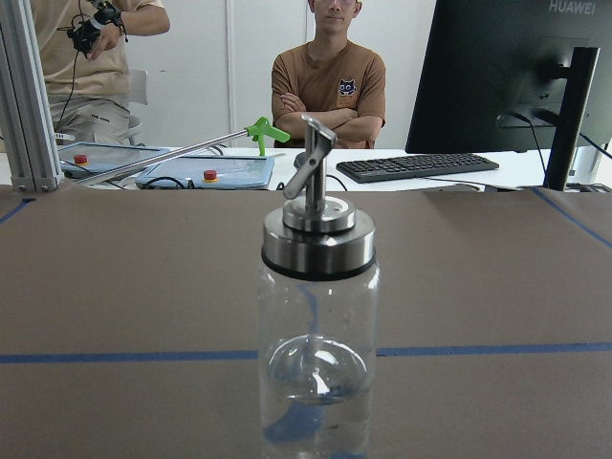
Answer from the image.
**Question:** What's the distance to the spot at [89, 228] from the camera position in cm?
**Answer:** About 57.7 cm

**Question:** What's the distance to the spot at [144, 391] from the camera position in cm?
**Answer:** About 32.2 cm

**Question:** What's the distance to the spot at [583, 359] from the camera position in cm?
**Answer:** About 37.1 cm

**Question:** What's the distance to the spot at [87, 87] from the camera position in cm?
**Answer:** About 159.5 cm

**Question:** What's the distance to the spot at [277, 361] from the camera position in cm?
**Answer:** About 20.3 cm

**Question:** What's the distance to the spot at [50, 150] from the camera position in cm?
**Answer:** About 65.4 cm

